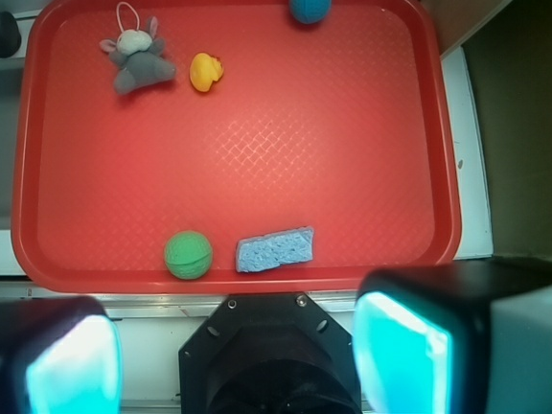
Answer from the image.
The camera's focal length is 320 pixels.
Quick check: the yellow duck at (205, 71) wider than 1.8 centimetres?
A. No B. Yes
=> B
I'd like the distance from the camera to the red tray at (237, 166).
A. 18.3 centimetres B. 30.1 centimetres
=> B
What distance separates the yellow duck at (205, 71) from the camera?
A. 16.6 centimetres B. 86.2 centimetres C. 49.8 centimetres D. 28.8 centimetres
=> D
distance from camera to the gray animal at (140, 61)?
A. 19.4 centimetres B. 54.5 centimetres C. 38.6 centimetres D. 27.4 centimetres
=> D
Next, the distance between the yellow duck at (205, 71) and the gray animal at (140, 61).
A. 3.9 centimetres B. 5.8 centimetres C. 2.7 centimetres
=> B
